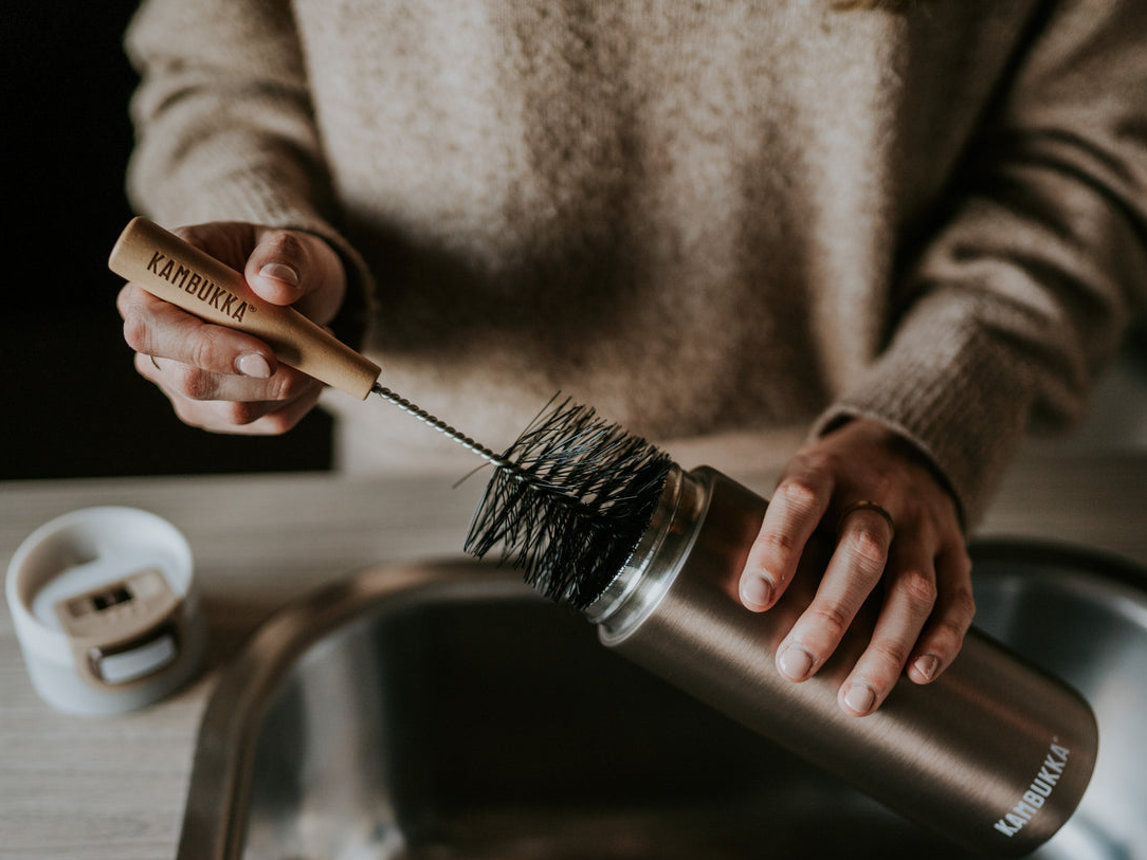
> i need the depth for the white bottle lid
~0.55 m.
> Is the point at (494, 23) or is the stainless steel water bottle the farther one from the camera?
The point at (494, 23).
> With the point at (432, 13) as zero, what's the depth of the point at (479, 324)?
~0.09 m.
> In three-dimensional space, how far apart are the white bottle lid at pixel (106, 609) and the stainless steel water bottle at pixel (903, 751)?
~0.34 m.
> How far are the point at (899, 766) and the point at (494, 23) from each other?
~0.36 m.
> Please give distance of the point at (432, 13) from the point at (479, 324).
~0.16 m.
> Checking: how far is the point at (899, 766) from my camera right now?
~0.47 m.
